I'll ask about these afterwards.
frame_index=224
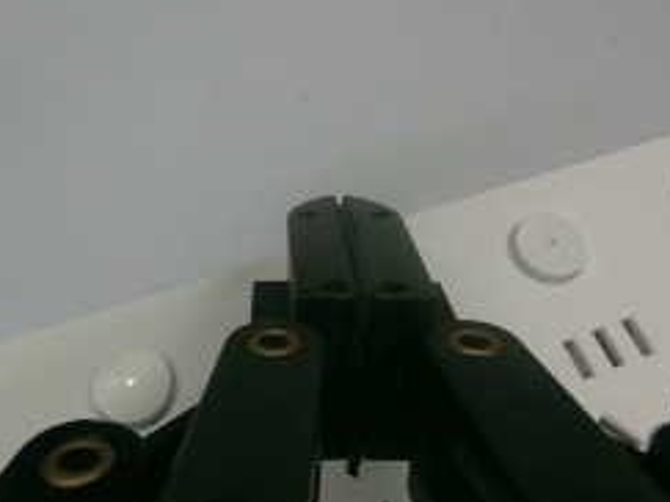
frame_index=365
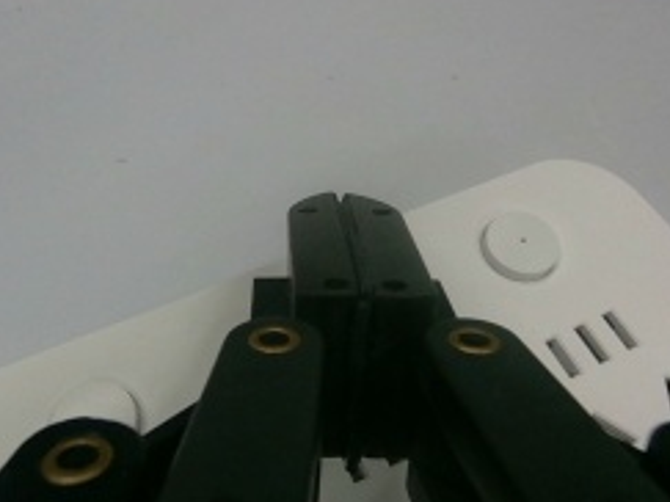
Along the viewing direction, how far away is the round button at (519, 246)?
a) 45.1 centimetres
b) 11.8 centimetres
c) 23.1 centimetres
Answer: b
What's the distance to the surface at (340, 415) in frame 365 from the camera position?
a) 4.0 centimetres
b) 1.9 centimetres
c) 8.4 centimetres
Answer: c
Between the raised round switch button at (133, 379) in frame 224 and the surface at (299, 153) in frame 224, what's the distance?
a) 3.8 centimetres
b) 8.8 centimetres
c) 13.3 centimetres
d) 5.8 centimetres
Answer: b
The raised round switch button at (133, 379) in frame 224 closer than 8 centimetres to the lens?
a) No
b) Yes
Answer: a
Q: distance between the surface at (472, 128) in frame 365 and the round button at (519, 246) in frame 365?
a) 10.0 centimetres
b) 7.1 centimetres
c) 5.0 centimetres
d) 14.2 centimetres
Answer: b
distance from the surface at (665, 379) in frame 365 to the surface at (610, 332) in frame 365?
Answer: 1.2 centimetres
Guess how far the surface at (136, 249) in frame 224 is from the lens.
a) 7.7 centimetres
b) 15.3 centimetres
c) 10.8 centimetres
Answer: b
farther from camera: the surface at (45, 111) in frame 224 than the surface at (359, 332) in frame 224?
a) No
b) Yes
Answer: b
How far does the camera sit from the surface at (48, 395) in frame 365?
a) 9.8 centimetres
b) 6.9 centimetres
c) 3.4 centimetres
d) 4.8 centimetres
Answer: a
